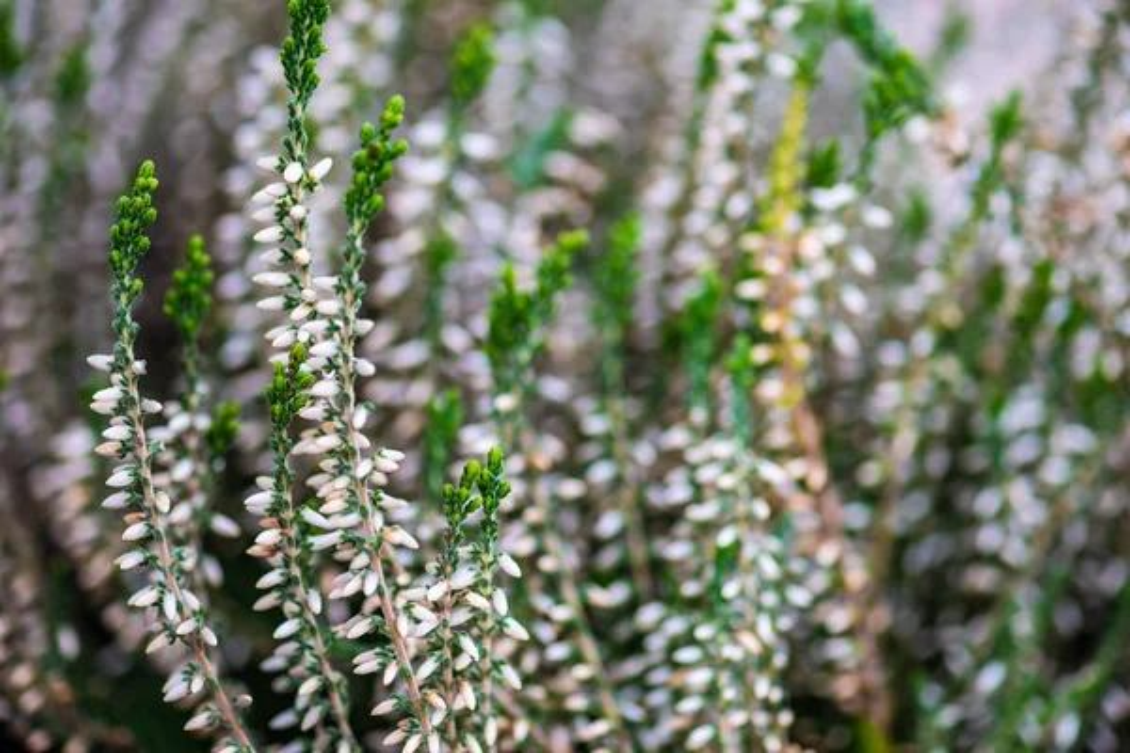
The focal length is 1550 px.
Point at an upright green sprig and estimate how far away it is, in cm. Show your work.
Location: (355, 418)
Edge pixels: (366, 125), (405, 735)
Size in pixels = √((405 − 366)² + (735 − 125)²) = 611 px
Real size ≈ 7.8 cm
Depth = focal length × real size ÷ size in pixels = 1550 × 7.8 ÷ 611 = 19.8 cm
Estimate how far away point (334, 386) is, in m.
0.196
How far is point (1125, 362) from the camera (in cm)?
29.0
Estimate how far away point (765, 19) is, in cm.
26.5
